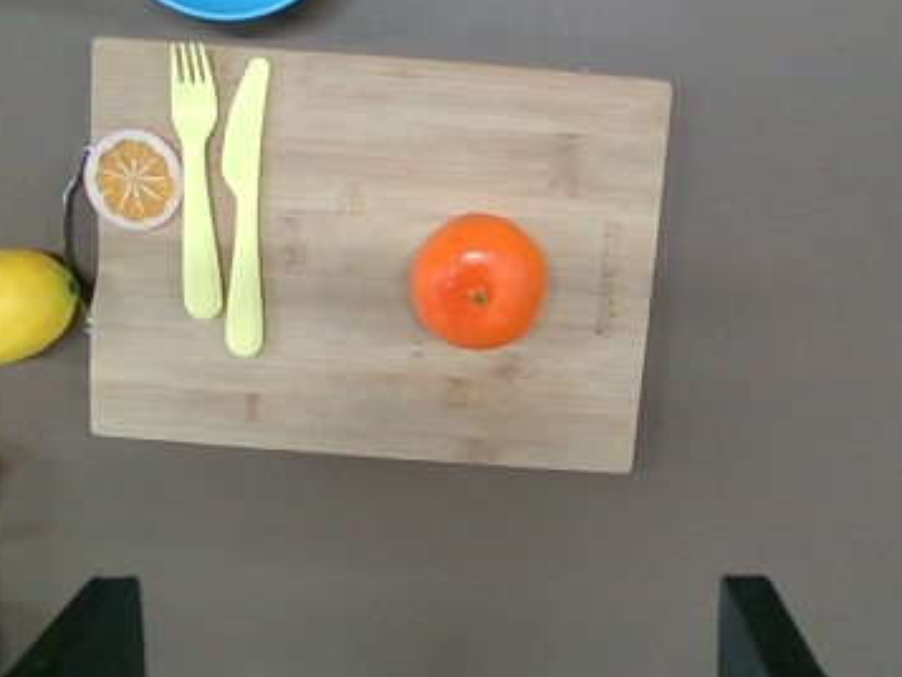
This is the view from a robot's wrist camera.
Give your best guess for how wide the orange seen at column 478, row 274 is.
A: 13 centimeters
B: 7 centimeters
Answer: B
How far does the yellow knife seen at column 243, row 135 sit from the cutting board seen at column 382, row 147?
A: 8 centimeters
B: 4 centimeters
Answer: A
